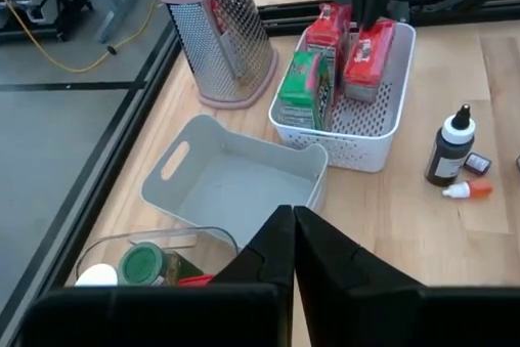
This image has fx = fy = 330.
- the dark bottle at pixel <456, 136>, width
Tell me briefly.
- The breadth of the dark bottle at pixel <456, 136> is about 34 millimeters.
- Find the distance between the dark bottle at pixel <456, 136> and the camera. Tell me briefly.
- Measured from the camera, the dark bottle at pixel <456, 136> is 320 millimeters away.
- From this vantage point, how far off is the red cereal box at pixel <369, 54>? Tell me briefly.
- The distance from the camera to the red cereal box at pixel <369, 54> is 382 millimeters.
